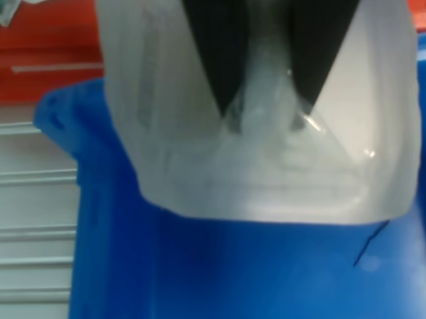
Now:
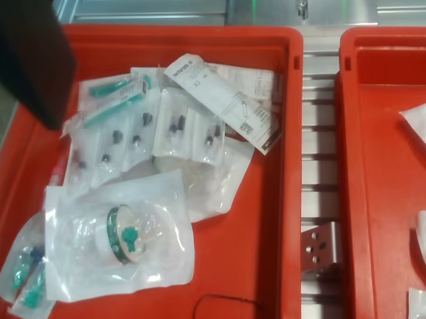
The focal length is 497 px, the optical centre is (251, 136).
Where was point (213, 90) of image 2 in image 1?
out of view
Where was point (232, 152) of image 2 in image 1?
out of view
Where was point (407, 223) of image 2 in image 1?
out of view
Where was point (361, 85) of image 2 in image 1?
out of view
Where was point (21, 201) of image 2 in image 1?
out of view
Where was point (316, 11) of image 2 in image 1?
out of view
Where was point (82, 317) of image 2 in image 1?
[48, 17]
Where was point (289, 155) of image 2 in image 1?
out of view
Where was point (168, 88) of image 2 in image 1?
out of view
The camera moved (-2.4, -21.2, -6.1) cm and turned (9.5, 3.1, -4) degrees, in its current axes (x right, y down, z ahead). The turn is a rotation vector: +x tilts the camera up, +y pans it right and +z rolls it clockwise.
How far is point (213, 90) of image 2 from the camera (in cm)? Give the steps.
In image 1: out of view, so can't triangulate
Depth by eye ≈ 56.1 cm
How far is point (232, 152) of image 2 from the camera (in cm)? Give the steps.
In image 1: out of view, so can't triangulate
Depth by eye ≈ 55.7 cm
